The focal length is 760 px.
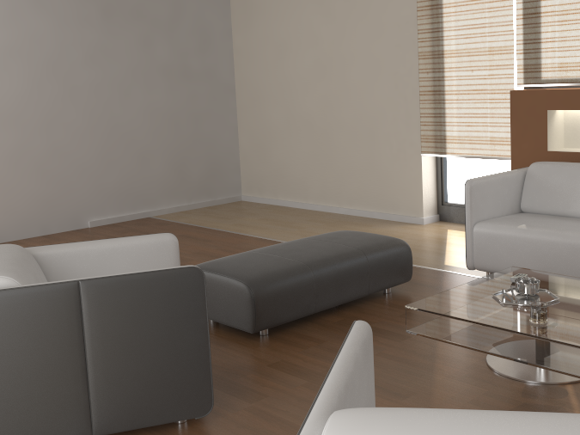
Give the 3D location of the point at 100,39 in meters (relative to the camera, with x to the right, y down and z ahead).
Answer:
(-1.86, -1.75, 7.58)

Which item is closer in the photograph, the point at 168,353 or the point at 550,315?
the point at 168,353

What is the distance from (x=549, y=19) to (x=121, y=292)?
4.15m

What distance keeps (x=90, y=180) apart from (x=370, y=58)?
3000 millimetres

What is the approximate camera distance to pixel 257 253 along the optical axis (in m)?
4.55

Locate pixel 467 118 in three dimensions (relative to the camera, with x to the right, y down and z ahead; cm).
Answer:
(150, -84, 633)

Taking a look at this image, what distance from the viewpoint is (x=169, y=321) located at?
2.98 m

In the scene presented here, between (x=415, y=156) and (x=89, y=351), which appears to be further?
(x=415, y=156)

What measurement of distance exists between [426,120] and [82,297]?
4.42 metres

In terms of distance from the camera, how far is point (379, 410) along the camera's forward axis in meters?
1.50

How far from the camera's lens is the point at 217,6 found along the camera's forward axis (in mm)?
8425

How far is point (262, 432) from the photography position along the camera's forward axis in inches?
119

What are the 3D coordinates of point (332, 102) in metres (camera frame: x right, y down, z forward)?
(0.42, -1.15, 7.56)

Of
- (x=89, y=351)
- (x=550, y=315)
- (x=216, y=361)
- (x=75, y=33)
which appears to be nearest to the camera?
(x=89, y=351)

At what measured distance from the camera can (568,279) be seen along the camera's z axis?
3760 mm

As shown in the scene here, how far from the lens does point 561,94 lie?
556 cm

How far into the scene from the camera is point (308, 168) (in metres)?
7.98

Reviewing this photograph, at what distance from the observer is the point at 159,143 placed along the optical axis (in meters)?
8.13

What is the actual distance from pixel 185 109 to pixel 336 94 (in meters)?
1.78

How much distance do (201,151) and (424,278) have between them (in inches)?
160

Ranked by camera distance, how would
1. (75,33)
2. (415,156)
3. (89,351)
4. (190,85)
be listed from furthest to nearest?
(190,85) > (75,33) > (415,156) > (89,351)

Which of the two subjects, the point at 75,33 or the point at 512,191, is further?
the point at 75,33

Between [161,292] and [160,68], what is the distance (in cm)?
548
